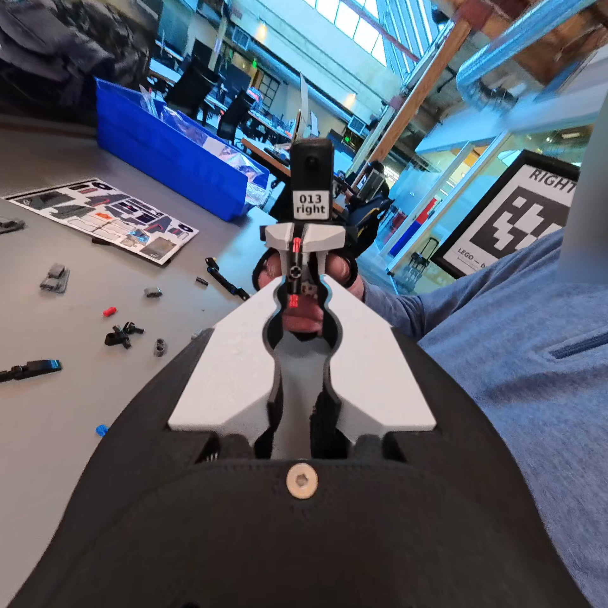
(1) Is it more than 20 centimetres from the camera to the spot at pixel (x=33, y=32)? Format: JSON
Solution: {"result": true}
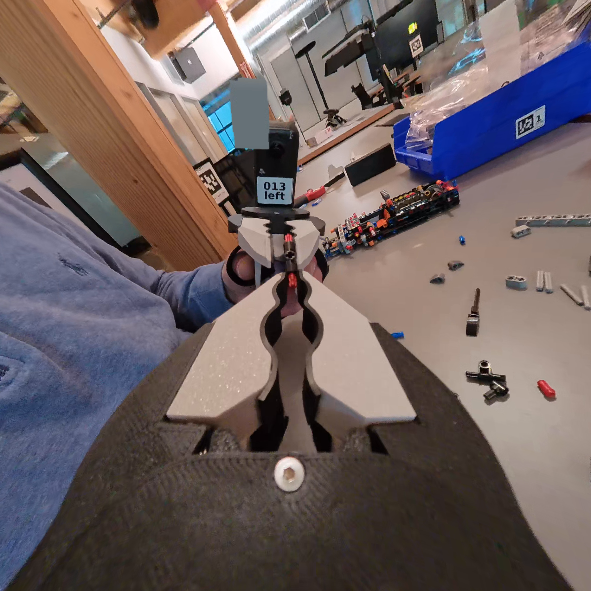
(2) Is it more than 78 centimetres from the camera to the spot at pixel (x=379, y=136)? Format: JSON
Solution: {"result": true}
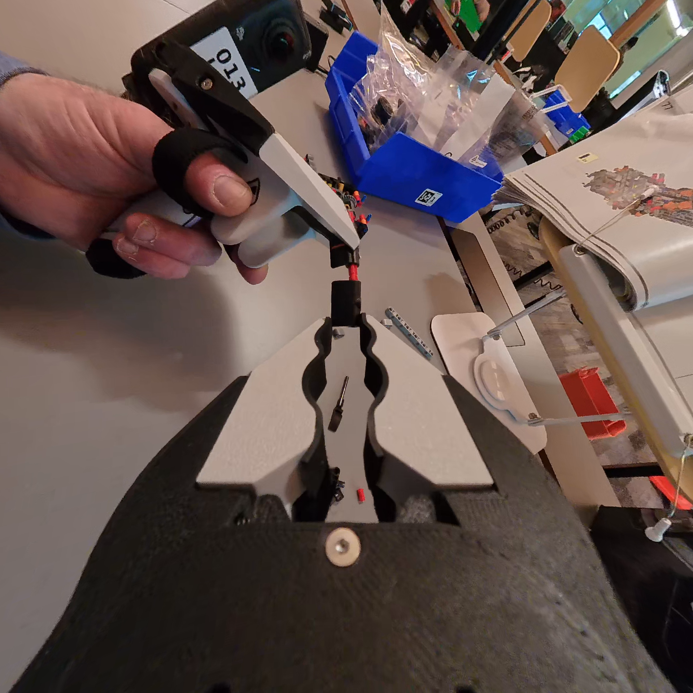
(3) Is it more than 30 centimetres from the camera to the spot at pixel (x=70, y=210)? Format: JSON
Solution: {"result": false}
